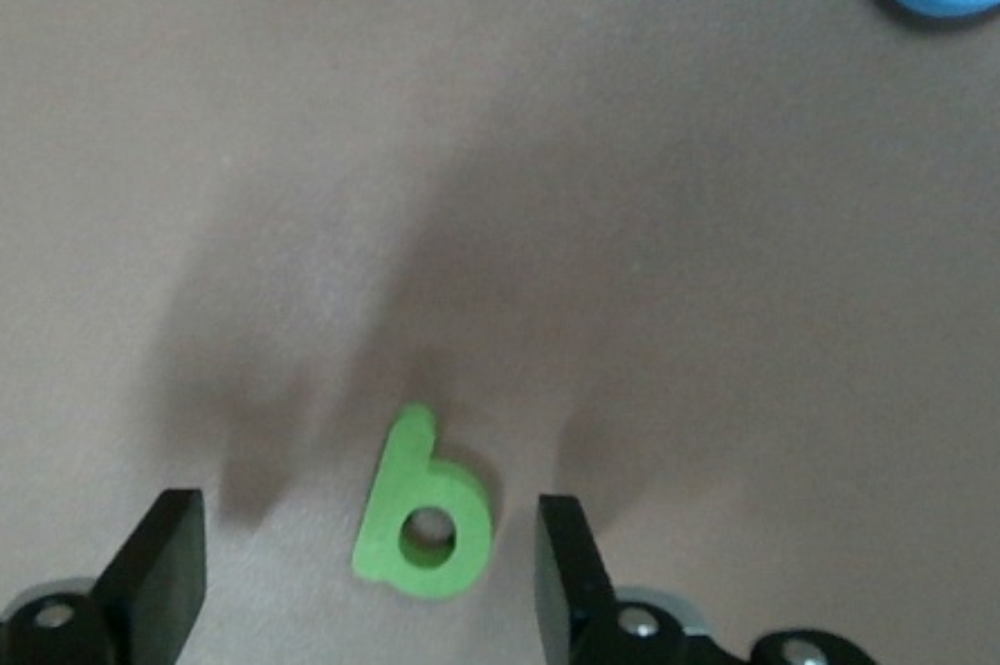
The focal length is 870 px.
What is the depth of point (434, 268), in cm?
16.5
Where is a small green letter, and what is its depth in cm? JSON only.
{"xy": [412, 484], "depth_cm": 16.2}
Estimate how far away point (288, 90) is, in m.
0.165
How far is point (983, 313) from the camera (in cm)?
15.9
